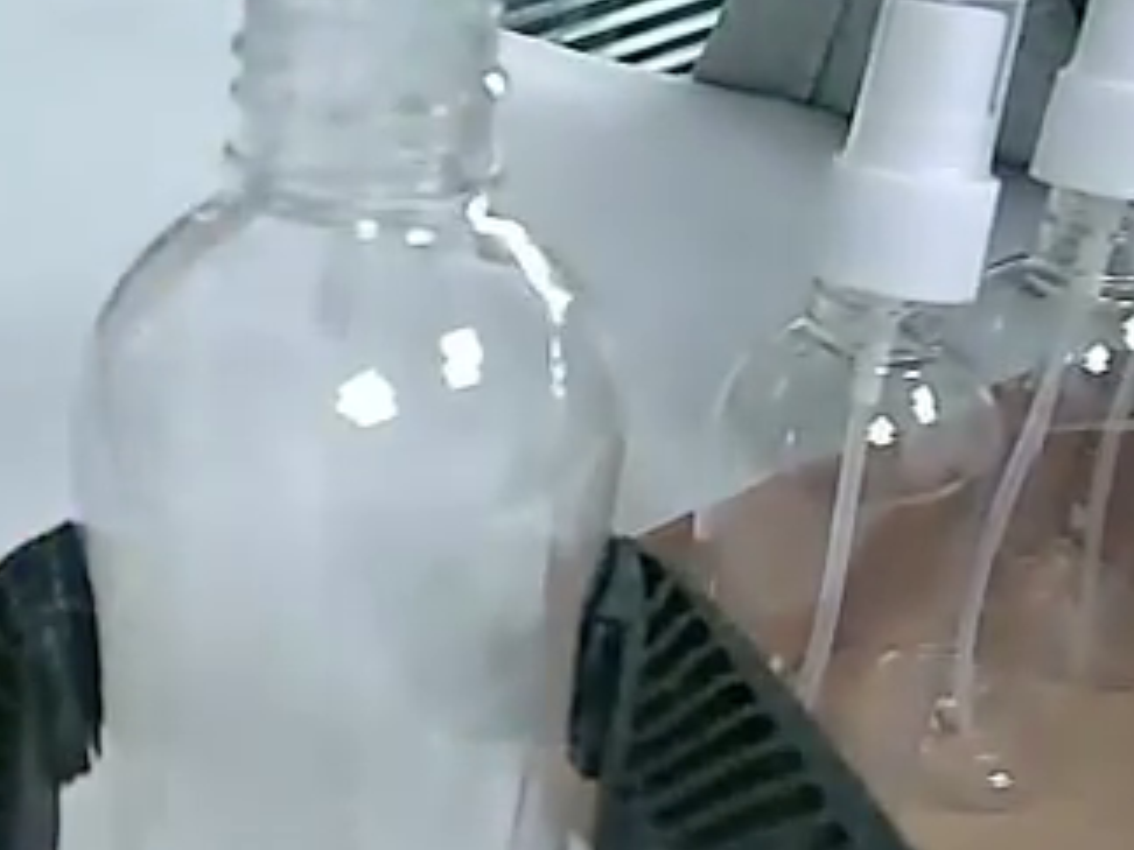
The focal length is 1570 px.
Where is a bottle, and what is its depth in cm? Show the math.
Position in the image: (351, 428)
Edges: (99, 599), (582, 599)
Size in pixels = 582 - 99 = 483 px
Actual size: about 4.0 cm
Distance = focal length * actual size / size in pixels = 1570 * 4.0 / 483 = 13.0 cm
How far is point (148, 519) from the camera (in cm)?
12.7
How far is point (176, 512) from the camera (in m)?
0.126
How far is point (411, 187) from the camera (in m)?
0.118
